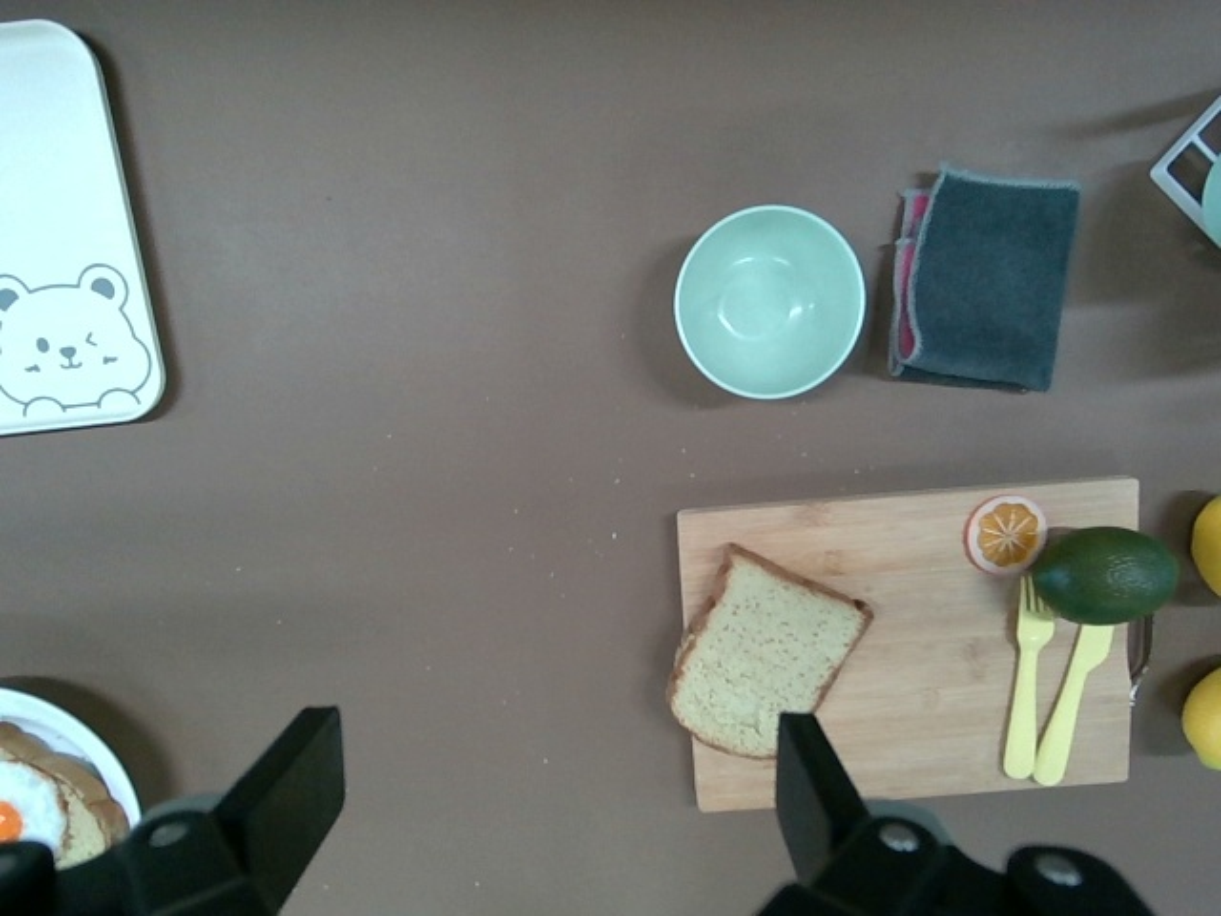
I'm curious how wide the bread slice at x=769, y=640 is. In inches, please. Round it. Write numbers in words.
Four inches
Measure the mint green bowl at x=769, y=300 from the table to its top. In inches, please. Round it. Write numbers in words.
Two inches
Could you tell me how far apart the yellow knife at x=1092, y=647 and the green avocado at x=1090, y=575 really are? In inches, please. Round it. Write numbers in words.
Four inches
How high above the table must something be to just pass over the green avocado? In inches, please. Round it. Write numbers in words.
Three inches
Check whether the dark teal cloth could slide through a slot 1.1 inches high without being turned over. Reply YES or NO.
NO
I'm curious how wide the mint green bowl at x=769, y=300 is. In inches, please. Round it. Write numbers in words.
Five inches
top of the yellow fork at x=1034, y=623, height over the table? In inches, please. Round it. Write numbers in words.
One inch
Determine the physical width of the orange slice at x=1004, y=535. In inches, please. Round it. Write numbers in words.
Two inches
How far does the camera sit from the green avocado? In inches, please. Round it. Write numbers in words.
Nineteen inches
